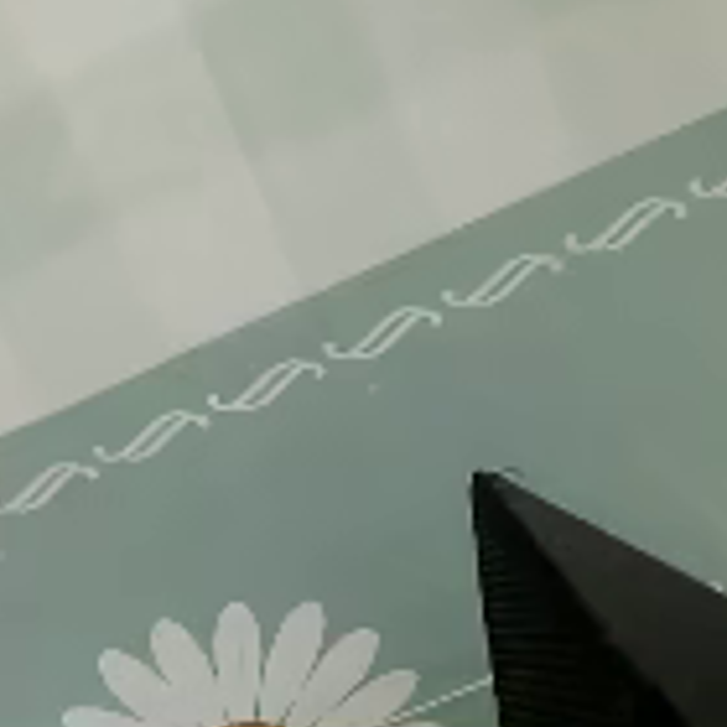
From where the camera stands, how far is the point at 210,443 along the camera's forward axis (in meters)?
0.350

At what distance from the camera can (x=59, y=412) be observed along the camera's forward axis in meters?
0.341

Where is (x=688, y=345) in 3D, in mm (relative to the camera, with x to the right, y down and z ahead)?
(91, -5, 360)

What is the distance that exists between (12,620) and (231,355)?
0.341ft

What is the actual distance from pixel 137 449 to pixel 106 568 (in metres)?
0.039

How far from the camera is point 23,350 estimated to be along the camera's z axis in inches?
13.09

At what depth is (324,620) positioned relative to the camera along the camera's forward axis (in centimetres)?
37.5

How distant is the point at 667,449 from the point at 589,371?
1.38 inches

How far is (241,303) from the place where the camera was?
1.104 feet

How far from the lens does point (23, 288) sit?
326 millimetres

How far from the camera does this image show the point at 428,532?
36.9 cm

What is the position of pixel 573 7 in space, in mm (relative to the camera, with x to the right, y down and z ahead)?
(53, -90, 319)

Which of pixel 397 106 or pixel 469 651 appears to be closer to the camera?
pixel 397 106

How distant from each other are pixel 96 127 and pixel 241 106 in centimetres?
3.8

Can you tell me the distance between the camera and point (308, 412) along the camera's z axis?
1.152 feet

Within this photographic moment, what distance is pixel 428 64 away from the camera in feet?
1.048

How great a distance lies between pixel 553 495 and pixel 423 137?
0.114m

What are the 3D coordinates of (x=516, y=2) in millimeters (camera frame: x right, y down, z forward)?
(39, -91, 316)

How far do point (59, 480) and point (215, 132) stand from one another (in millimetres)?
108
